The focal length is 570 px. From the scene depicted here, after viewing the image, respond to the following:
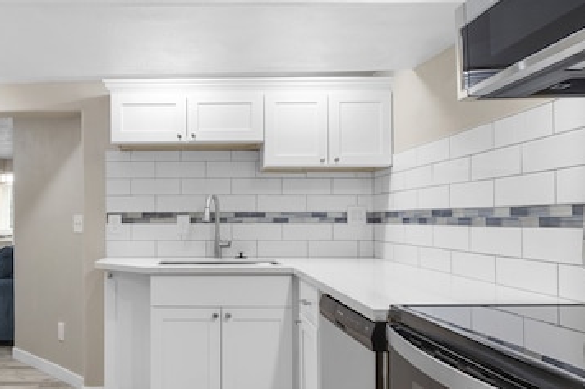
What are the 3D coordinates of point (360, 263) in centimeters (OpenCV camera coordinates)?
(37, 40, 328)

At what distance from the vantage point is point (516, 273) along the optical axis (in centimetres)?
217

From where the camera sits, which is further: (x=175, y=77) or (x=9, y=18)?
(x=175, y=77)

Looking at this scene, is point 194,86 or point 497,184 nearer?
point 497,184

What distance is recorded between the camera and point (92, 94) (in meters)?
3.55

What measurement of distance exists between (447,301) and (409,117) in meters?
1.68

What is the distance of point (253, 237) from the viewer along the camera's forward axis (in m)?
3.64

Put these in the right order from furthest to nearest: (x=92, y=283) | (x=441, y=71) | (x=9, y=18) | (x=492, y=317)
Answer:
1. (x=92, y=283)
2. (x=441, y=71)
3. (x=9, y=18)
4. (x=492, y=317)

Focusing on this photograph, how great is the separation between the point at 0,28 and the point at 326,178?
7.00ft

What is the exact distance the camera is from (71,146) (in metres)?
4.11

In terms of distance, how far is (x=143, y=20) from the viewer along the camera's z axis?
7.38ft

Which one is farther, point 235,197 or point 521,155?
point 235,197

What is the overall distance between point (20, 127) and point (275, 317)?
281 cm

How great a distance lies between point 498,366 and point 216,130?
250cm

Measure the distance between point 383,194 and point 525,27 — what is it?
222 cm

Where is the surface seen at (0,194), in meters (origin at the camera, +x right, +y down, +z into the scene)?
(-4.85, -0.02, 8.87)

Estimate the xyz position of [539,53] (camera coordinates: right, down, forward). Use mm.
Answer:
(482, -276, 1256)

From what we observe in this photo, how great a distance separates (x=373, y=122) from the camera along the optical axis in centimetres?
351

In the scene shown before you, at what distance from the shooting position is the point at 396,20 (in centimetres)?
241

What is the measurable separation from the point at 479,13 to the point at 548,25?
0.18 meters

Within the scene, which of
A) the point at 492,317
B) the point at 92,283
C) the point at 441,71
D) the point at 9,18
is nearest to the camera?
the point at 492,317

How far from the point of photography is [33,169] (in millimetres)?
4272

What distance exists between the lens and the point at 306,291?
2.67 metres
